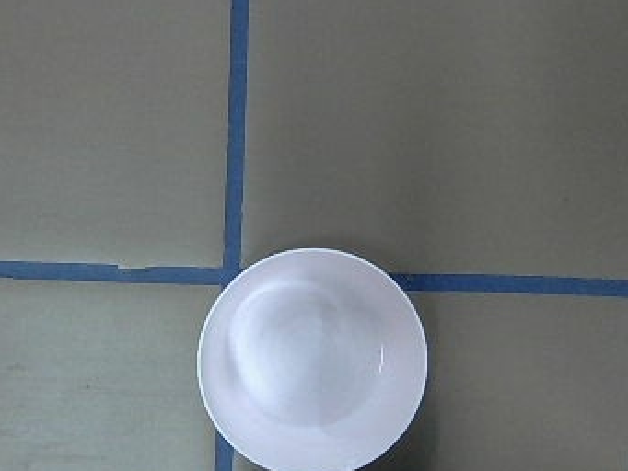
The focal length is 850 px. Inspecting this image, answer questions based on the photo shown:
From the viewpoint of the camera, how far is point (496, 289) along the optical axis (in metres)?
0.491

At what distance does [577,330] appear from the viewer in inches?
19.43

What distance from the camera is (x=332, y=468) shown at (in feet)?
1.458

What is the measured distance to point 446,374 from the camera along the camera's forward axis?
488 millimetres

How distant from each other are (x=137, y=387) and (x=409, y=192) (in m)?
0.190

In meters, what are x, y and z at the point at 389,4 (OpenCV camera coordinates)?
(0.043, -0.131, 0.491)

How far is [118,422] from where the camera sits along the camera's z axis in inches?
18.81

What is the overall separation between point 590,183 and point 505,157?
0.167 ft

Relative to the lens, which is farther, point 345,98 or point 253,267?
point 345,98

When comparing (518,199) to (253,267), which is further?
(518,199)

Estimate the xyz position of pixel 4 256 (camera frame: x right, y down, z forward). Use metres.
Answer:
(-0.174, 0.012, 0.475)

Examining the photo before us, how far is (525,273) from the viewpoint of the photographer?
49.3cm

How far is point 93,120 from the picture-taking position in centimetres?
47.9

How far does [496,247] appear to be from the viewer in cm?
49.2

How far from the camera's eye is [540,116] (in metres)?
0.495

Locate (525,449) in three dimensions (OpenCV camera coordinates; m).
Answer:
(0.121, 0.123, 0.490)

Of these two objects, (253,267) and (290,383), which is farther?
(290,383)

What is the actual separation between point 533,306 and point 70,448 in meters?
0.275

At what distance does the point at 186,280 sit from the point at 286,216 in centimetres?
6.7

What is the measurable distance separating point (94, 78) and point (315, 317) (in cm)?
18.4

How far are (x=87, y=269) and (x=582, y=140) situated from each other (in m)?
0.291
